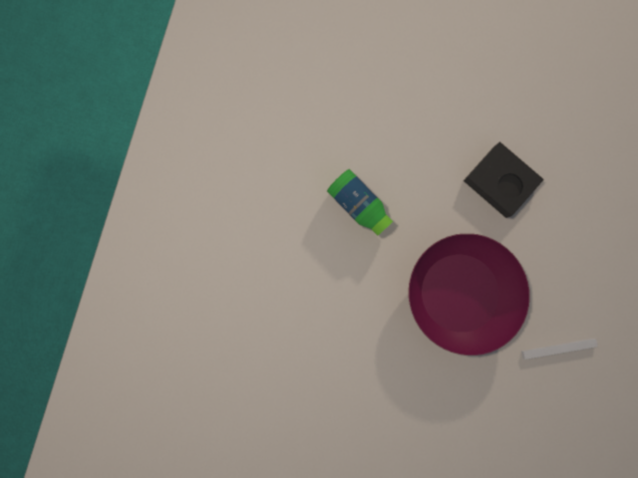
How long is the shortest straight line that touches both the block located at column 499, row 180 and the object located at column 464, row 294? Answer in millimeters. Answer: 53
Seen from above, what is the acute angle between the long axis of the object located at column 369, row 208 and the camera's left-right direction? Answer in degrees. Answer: 47
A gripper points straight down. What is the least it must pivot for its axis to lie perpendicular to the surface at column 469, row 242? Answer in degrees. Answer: 56
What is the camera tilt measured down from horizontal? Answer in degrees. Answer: 84
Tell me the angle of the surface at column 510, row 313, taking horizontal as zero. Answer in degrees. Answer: 53
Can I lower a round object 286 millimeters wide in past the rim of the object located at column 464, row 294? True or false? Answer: False.
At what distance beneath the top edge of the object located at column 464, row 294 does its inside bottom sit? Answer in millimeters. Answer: 36
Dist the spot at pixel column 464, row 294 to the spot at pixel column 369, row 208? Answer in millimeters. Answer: 184
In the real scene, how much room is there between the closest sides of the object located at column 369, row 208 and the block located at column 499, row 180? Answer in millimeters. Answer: 125
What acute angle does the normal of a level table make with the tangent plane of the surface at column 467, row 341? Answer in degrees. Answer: 39
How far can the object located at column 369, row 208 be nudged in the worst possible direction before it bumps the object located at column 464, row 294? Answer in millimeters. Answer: 59
